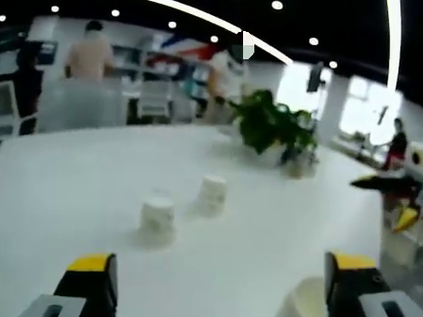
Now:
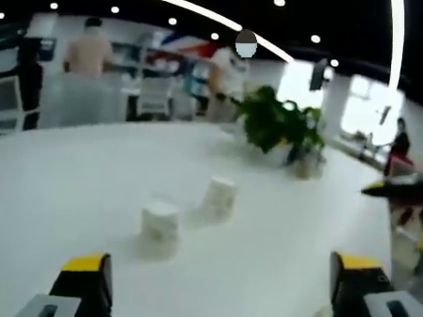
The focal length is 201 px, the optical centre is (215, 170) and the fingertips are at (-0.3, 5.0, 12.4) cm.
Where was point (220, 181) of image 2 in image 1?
[213, 179]
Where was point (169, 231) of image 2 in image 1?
[165, 223]
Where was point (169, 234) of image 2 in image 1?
[165, 226]
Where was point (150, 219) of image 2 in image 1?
[149, 213]
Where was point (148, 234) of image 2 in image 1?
[146, 226]
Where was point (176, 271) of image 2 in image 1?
[173, 262]
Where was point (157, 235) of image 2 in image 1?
[155, 226]
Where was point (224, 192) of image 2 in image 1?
[216, 189]
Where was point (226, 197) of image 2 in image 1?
[218, 193]
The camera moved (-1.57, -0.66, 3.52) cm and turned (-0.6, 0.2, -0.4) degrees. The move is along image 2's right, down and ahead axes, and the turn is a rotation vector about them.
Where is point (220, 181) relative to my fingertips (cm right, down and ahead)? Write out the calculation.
In image 1: (213, 179)
Lens distortion: small
Without the rotation = (213, 179) rotated by (0.6, -0.2, 0.4) degrees = (212, 177)
Shift in x = 212 - 220 = -8 px, too small to triangulate
Estimated depth ≈ 38.9 cm
Right of the camera = (x - centre x) × depth / focal length = (220 - 215) × 38.9 / 201 = 1.0 cm
Down from the camera = (y - centre y) × depth / focal length = (181 - 170) × 38.9 / 201 = 2.1 cm
From the fingertips = (right, down, depth) - fingertips = (1.0, 2.1, 38.9) - (-0.3, 5.0, 12.4) = (1.3, -2.9, 26.5) cm
Between the fingers? no
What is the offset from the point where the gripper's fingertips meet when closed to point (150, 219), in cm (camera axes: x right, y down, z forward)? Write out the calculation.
In image 1: (149, 213)
Lens distortion: small
Without the rotation = (149, 213) rotated by (0.6, -0.2, 0.4) degrees = (148, 210)
Shift in y = 210 - 219 = -9 px, too small to triangulate
Estimated depth ≈ 25.9 cm
Right of the camera ≈ -8.9 cm
Down from the camera ≈ 6.8 cm
From the fingertips = (right, down, depth) - fingertips = (-8.9, 6.8, 25.9) - (-0.3, 5.0, 12.4) = (-8.6, 1.8, 13.5) cm
Between the fingers? no
